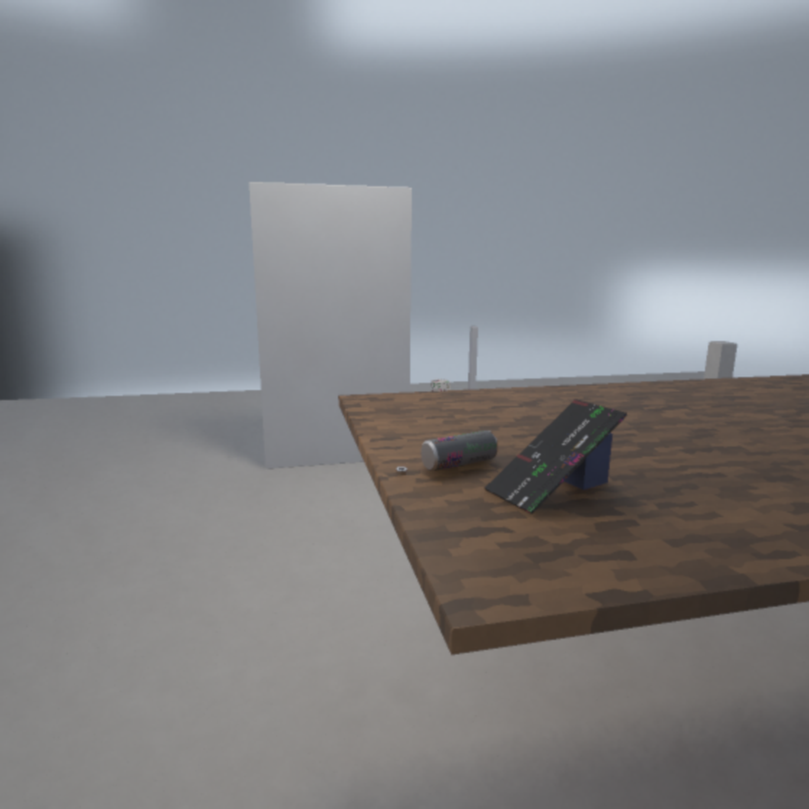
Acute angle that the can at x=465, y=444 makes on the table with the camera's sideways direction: 29°
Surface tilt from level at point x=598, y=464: 90°
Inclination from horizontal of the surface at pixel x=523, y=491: 32°
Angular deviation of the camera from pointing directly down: 76°
